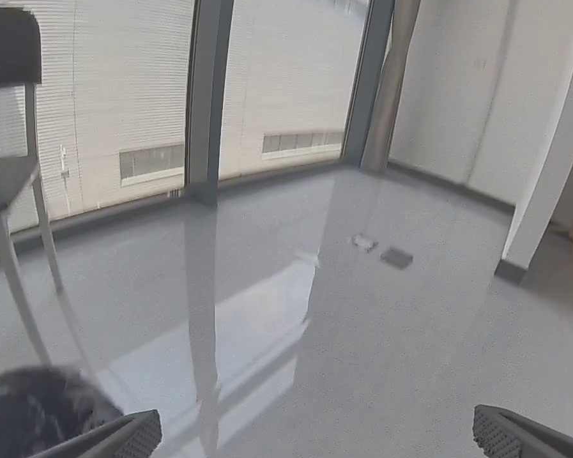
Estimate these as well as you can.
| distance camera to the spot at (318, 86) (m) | 2.13 |
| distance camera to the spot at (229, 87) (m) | 1.59 |
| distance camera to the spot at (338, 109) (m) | 2.43 |
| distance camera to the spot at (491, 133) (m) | 2.20 |
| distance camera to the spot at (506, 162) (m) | 2.19 |
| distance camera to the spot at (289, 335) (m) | 0.89 |
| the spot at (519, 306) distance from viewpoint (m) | 1.13 |
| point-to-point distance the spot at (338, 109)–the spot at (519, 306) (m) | 1.86 |
